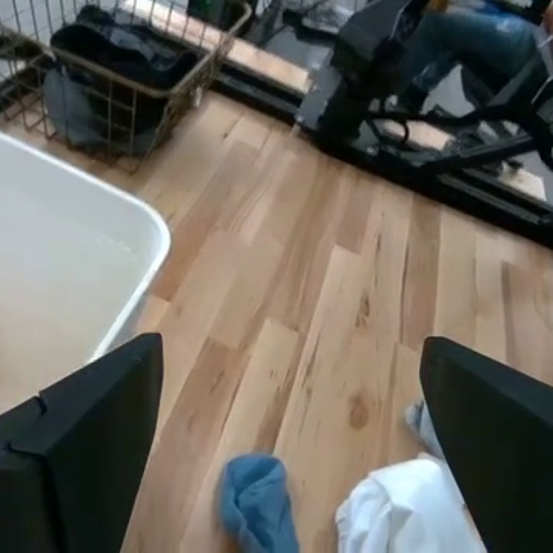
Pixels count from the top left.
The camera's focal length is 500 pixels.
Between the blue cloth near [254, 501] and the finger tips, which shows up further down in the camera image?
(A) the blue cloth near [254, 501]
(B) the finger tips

A

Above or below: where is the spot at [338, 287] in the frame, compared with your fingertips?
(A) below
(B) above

B

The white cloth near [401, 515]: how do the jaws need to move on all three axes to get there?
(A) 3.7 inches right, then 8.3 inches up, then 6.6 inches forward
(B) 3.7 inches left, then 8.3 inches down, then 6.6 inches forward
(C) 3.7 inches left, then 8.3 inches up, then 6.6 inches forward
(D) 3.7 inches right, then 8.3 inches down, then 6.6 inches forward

D

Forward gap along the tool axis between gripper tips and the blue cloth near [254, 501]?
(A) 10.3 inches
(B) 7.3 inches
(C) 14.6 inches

B

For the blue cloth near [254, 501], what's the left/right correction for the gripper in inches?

0.3 inches left

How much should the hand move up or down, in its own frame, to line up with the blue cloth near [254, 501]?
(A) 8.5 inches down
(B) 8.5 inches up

A

